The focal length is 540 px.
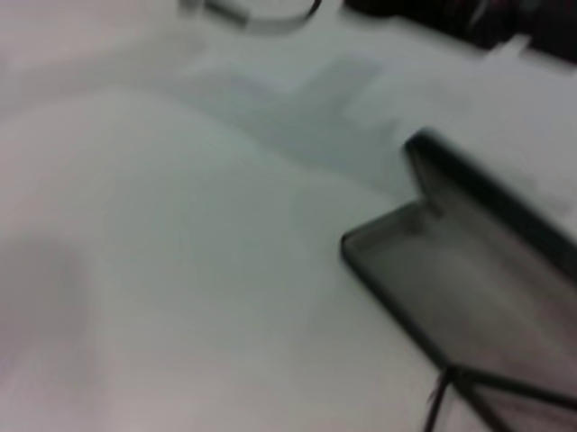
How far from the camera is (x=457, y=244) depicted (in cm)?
31.9

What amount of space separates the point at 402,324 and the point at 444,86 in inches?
8.68

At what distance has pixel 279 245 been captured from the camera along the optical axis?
32.5 cm

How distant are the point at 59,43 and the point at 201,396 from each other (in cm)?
33.9

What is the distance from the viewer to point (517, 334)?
28.3 centimetres

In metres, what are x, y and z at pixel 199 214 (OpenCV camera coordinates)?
(-0.059, -0.002, 0.339)

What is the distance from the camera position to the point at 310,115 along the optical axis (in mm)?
404

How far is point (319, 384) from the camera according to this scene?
268 mm

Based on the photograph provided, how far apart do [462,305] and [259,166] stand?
15.8cm

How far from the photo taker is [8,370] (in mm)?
270

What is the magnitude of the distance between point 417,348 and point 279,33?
30.8 cm

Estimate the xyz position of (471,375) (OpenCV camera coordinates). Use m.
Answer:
(0.087, 0.078, 0.269)

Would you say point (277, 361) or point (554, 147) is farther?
point (554, 147)

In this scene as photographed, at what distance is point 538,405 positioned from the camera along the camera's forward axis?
0.26 m

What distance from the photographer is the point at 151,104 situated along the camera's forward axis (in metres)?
0.41

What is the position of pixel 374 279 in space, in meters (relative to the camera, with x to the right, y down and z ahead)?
(0.044, 0.035, 0.303)

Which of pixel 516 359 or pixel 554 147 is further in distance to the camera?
pixel 554 147

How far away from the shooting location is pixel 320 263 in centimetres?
31.7

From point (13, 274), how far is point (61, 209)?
0.165 ft

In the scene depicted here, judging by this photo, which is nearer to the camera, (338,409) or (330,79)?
(338,409)

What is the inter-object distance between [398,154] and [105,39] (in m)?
0.27
